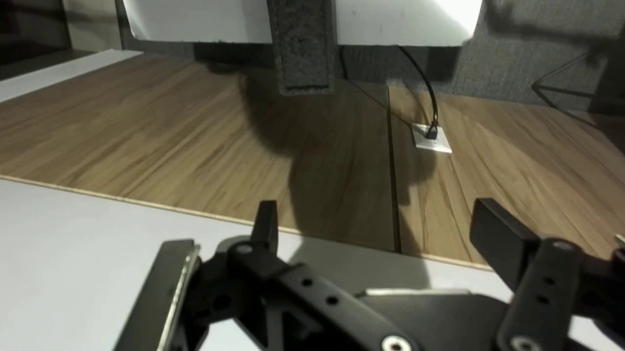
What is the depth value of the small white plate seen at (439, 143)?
32.0 in
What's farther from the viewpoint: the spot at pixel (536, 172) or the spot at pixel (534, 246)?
The spot at pixel (536, 172)
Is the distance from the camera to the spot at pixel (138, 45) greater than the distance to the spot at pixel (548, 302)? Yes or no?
Yes
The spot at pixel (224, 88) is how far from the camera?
41.6 in
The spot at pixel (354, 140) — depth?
31.6 in
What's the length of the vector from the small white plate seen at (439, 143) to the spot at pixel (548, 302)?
30.3 in
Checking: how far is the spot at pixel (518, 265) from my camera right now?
5.0 in
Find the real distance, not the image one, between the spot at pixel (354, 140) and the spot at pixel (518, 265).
27.0 in
